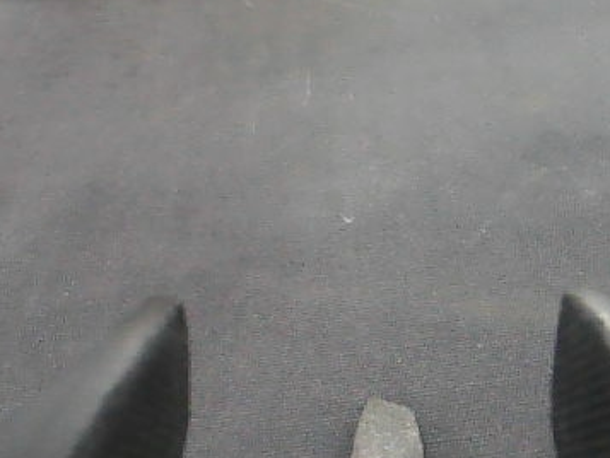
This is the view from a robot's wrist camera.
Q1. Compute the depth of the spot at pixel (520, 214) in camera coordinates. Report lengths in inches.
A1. about 20.5 inches

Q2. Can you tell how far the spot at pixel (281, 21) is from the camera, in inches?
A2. about 31.2 inches

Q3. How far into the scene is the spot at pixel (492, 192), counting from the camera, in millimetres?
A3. about 543 millimetres

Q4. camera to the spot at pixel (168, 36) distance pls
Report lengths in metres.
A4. about 0.790 metres

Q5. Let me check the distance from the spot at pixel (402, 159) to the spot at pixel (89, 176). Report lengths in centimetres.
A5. about 22.2 centimetres

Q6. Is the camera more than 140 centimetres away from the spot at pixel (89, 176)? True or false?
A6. false

